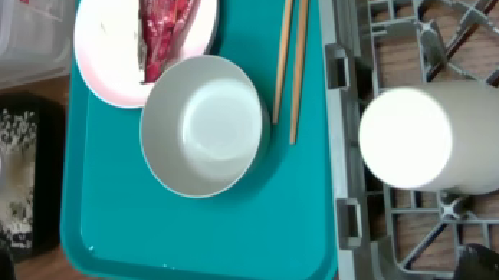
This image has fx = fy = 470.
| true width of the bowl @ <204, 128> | 114 millimeters. |
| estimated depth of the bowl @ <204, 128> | 437 millimeters. |
